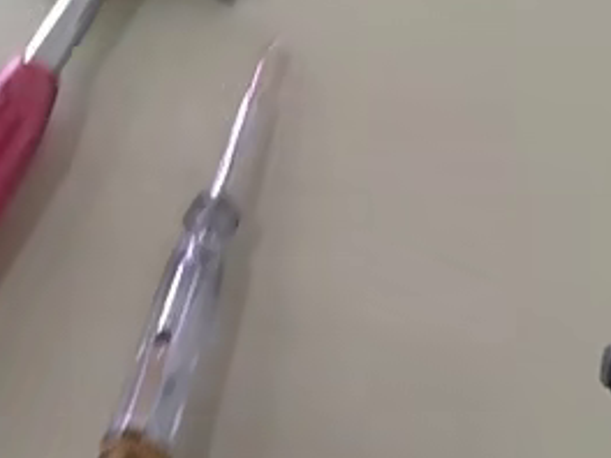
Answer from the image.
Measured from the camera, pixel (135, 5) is 9.8 inches away.
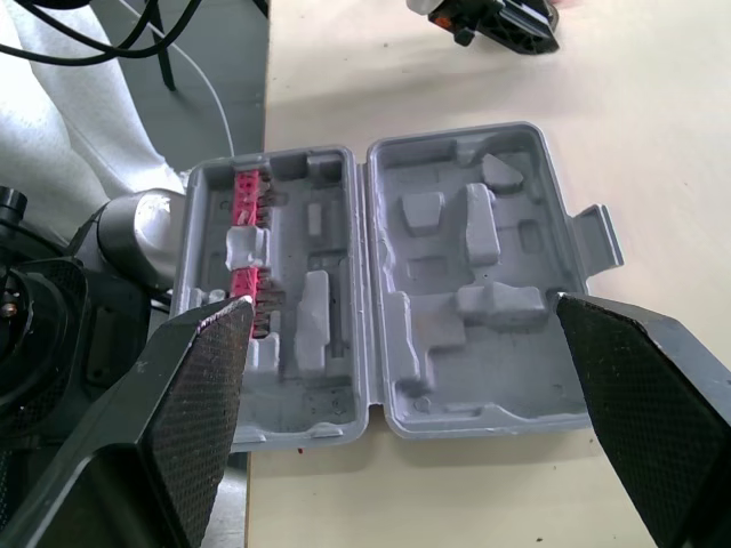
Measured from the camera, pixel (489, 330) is 10.5 inches away.
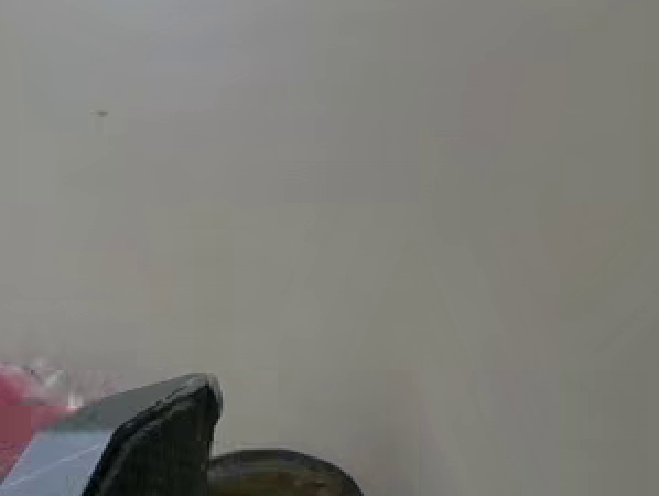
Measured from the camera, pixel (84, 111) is 8.2 inches away.
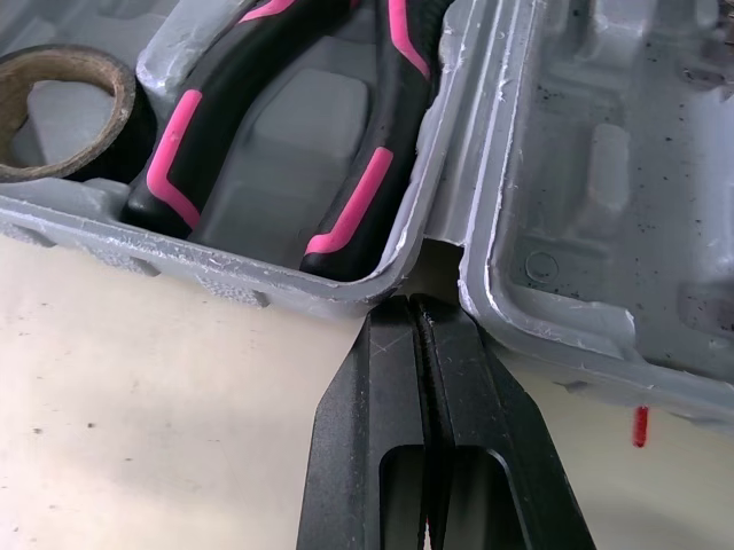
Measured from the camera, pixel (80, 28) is 5.0 inches away.
